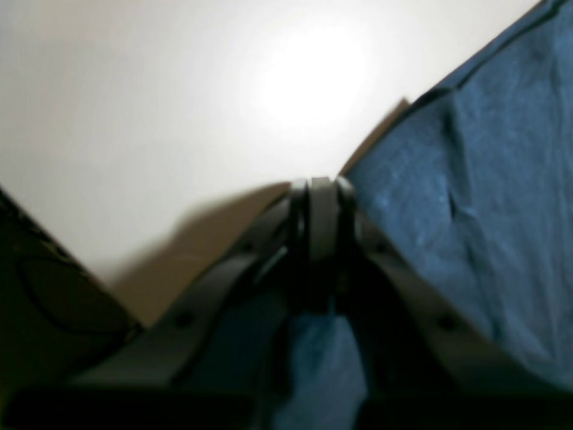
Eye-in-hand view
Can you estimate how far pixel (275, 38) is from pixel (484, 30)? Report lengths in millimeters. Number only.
111
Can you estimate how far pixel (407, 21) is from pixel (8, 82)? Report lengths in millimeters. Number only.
131
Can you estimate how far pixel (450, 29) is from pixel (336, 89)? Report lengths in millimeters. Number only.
67
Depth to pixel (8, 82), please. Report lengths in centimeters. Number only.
8.1
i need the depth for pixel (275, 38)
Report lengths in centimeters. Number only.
10.6
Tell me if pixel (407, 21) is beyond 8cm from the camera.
yes
